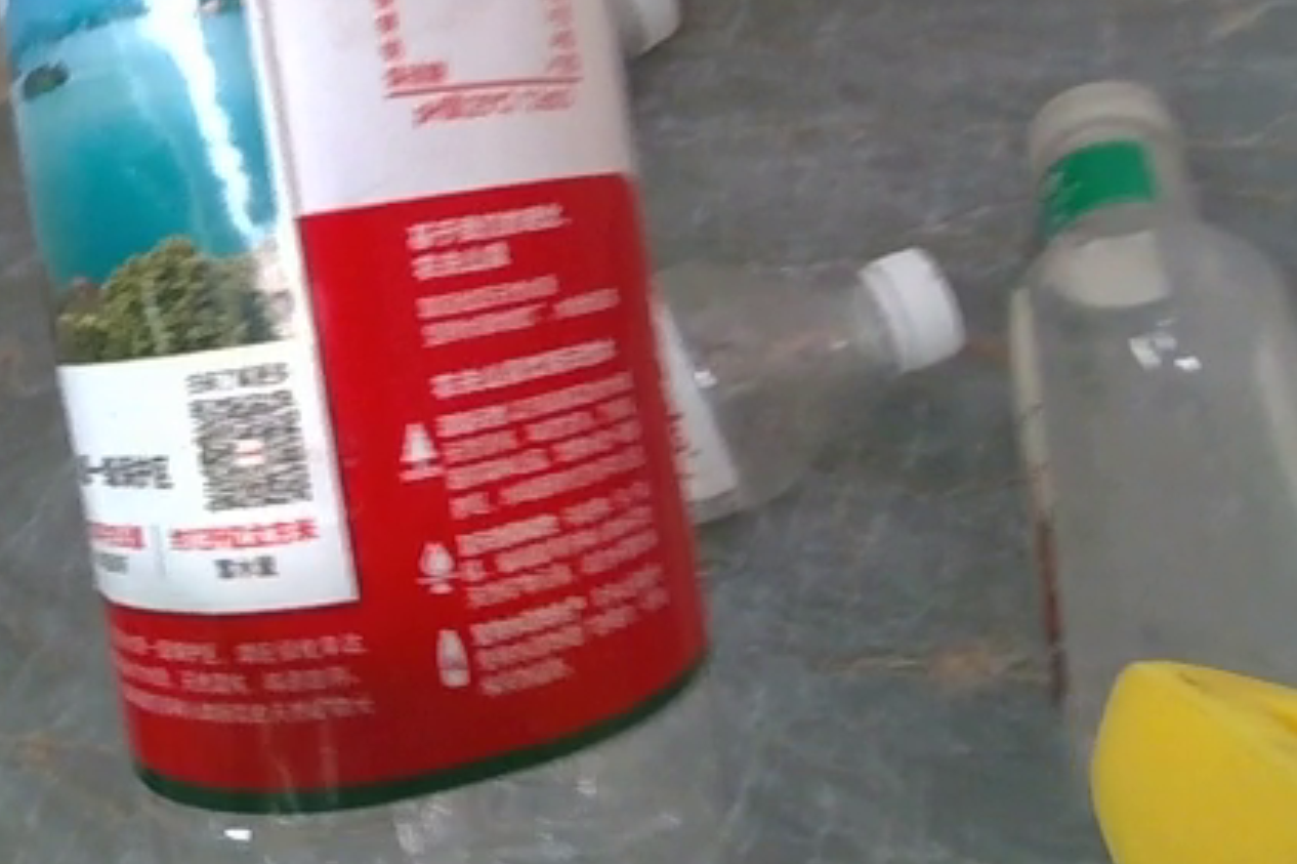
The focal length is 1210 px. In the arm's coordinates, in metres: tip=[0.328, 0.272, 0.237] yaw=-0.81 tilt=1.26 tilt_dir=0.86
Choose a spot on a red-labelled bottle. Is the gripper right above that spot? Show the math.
Red-labelled bottle: at (364, 309)
Going straight down, the gripper lands: below the image
Offset right in the image: about -0.009 m
Offset up in the image: about 0.034 m
Image right, in the arm's axes = (cos(yaw), sin(yaw)) = (cos(-0.81), sin(-0.81)) = (0.689, -0.724)
Image up, in the arm's axes = (-sin(yaw), cos(yaw)) = (0.724, 0.689)
Move = offset right * image right + offset up * image up = -0.009 * (0.689, -0.724) + 0.034 * (0.724, 0.689) = (0.018, 0.030) m
Target = tip + move = (0.328, 0.272) + (0.018, 0.030) = (0.346, 0.302) m
Distance to move = sqrt(0.018^2 + 0.030^2) = 0.035 m
Lined up (within 0.02 m)? 0.035 >= 0.02, so no
